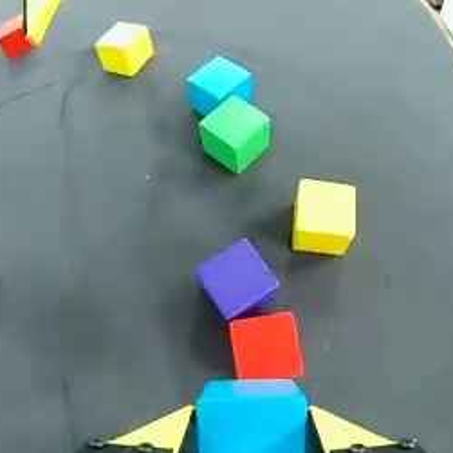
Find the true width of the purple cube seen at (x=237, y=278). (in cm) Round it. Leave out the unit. 3
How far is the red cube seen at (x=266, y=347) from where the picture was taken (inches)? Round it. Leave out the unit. 7
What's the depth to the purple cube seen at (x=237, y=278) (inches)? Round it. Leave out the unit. 7
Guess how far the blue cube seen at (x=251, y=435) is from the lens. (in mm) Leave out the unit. 98
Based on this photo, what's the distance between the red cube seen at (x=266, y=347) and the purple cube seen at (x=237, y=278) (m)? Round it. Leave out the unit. 0.04
